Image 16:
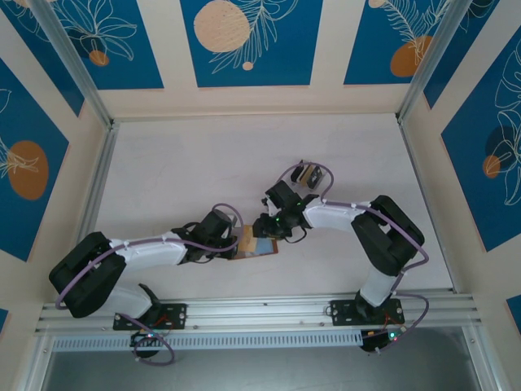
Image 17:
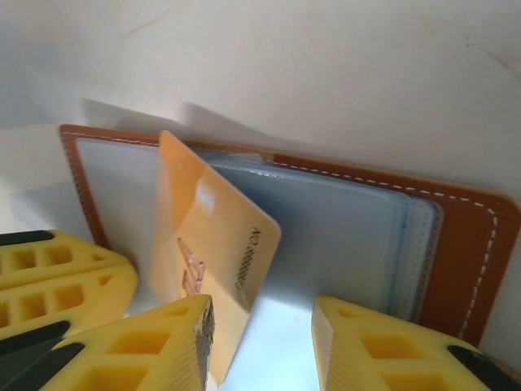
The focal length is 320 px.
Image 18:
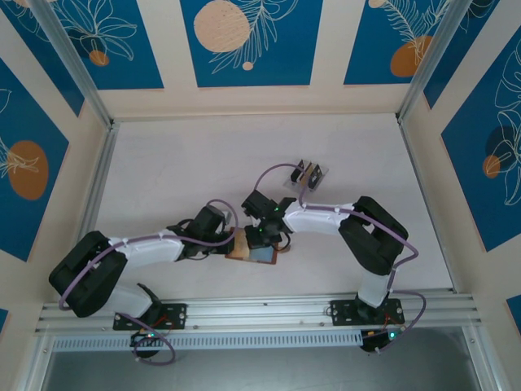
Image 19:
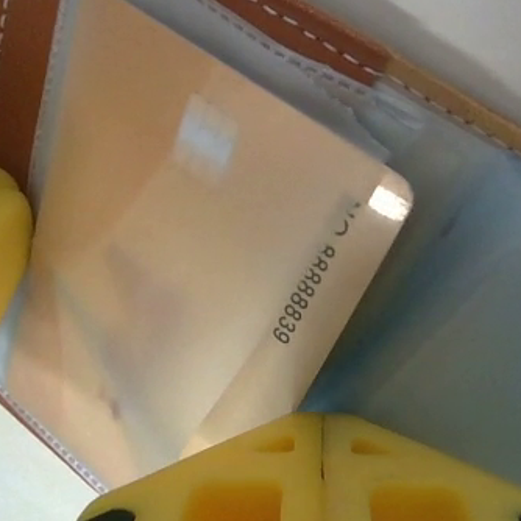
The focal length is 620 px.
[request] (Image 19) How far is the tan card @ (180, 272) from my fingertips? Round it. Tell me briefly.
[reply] Around 0.03 metres, I'd say.
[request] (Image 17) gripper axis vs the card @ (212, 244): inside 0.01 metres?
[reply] no
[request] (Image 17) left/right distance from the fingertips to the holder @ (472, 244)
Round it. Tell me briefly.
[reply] That's 0.05 metres to the right.
